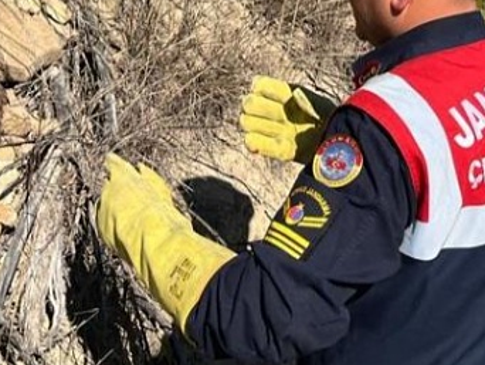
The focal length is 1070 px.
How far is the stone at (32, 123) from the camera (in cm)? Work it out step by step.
Edge pixels: (2, 119), (57, 126)
True size ≈ 15.3 cm
Size in the image = √((57 - 2)² + (126 - 119)²) = 55 px
Distance = focal length × true size / size in the image = 1070 × 15.3 / 55 = 297.7 cm
